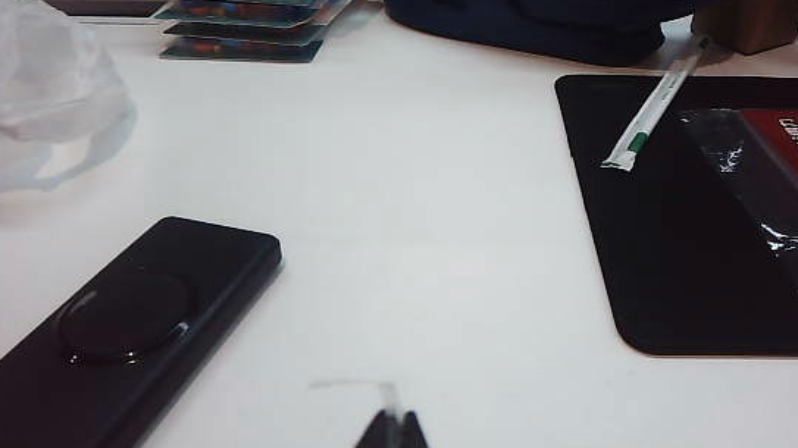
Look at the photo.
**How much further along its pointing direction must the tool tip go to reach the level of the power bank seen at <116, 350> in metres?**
0.123m

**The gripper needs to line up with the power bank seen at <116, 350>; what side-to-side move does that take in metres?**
left by 0.128m

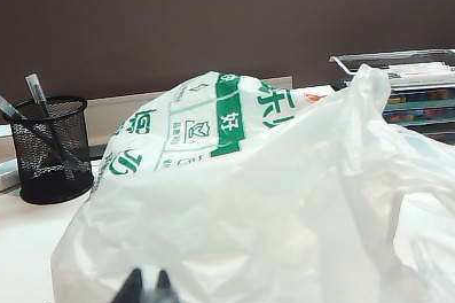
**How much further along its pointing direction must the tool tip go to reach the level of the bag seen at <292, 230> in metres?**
0.180m

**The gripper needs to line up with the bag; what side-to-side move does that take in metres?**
right by 0.067m

